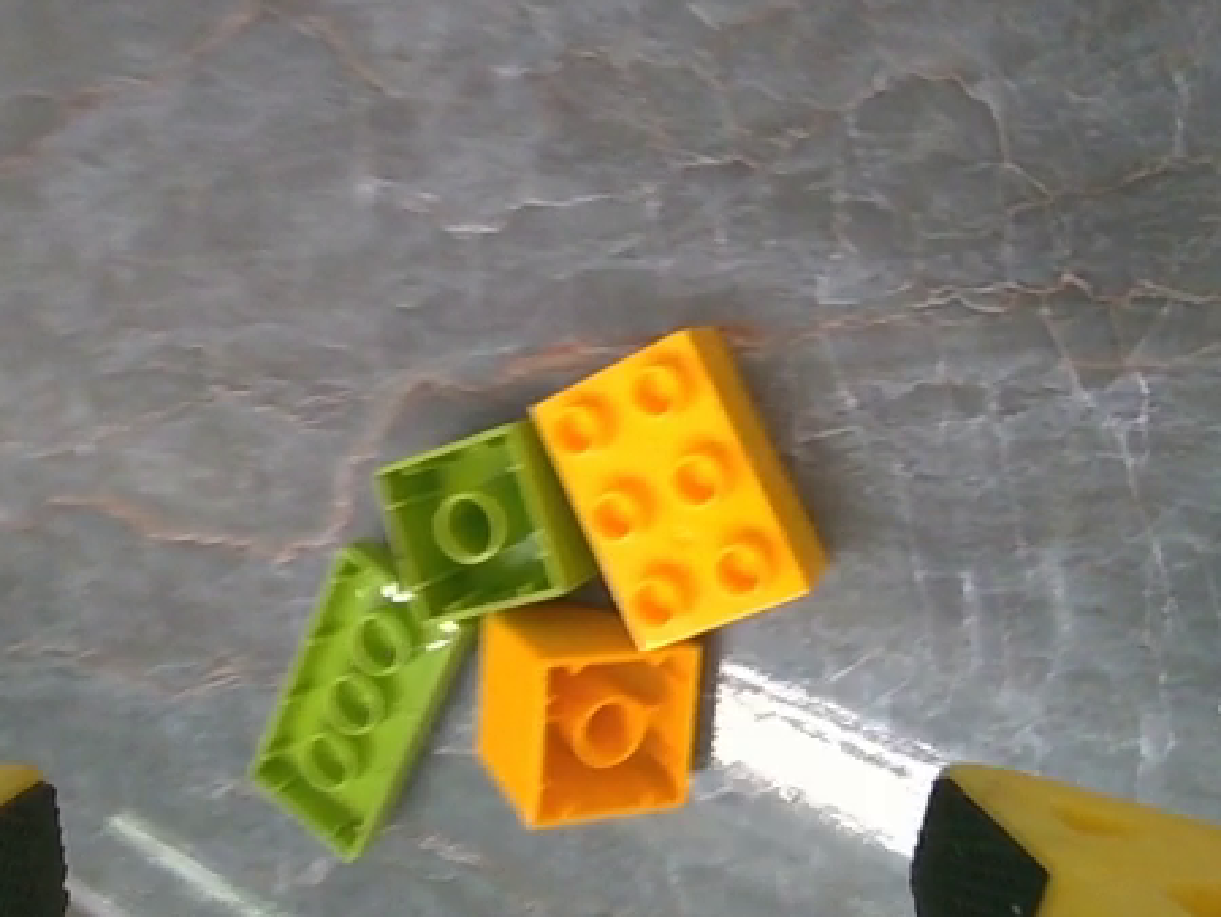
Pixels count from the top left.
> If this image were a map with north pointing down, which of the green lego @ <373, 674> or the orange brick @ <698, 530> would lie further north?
The green lego
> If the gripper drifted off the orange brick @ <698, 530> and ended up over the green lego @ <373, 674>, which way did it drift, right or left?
Left
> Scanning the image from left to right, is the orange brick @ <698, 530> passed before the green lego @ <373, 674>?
No
